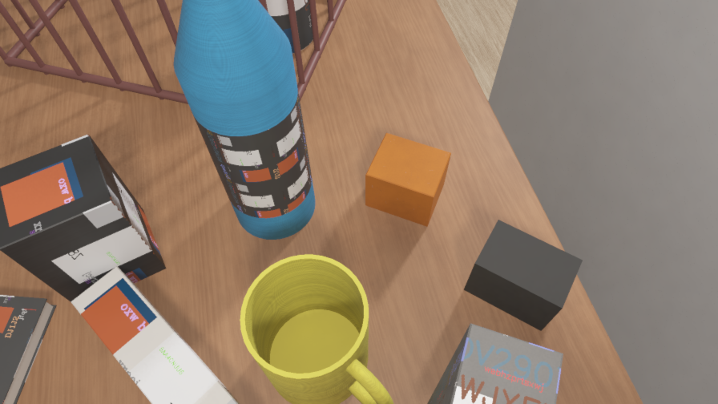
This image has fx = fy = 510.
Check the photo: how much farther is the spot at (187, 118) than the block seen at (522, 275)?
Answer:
~0.157 metres
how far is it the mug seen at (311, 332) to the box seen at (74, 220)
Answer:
~0.196 metres
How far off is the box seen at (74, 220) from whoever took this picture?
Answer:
~0.355 metres
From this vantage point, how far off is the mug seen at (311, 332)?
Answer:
~0.422 metres
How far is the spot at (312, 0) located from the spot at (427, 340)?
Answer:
~0.352 metres
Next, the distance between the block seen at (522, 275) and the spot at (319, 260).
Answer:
~0.159 metres
